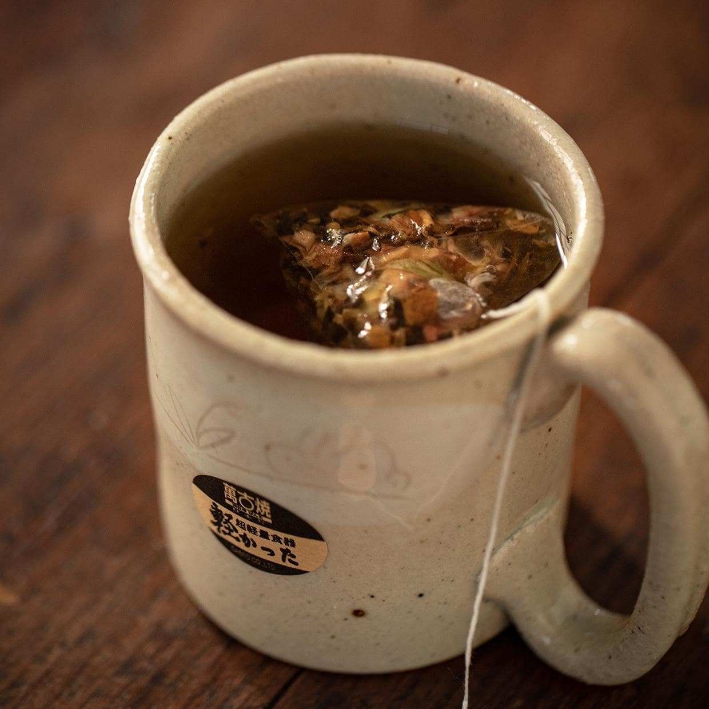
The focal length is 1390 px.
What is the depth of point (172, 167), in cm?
25.8
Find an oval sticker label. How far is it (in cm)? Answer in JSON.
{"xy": [257, 528], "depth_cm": 25.1}
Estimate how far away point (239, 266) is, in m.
0.286
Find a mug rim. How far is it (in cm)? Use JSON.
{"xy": [345, 359], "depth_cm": 22.0}
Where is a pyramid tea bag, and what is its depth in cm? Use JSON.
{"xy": [407, 266], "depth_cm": 25.9}
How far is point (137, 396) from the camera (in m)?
0.334
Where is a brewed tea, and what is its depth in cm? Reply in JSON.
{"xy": [321, 178], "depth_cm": 30.2}
